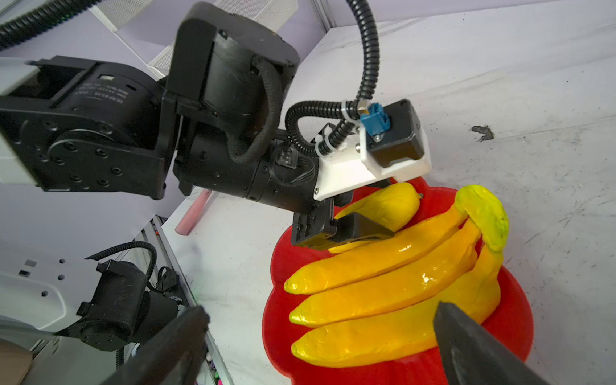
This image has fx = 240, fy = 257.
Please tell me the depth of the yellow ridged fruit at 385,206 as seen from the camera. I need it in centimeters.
26.7
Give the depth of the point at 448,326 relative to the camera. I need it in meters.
0.086
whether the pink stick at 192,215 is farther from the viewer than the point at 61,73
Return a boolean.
true
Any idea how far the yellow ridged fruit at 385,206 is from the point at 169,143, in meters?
0.209
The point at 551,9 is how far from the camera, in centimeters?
35.3
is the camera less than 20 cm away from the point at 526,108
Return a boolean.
false
